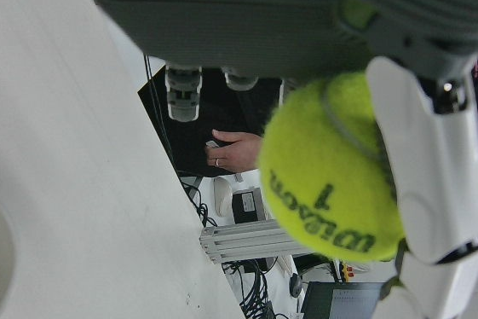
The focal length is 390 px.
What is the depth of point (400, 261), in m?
0.105
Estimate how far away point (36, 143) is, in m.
0.396
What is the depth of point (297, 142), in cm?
11.0
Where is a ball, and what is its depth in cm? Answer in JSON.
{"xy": [330, 171], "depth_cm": 10.6}
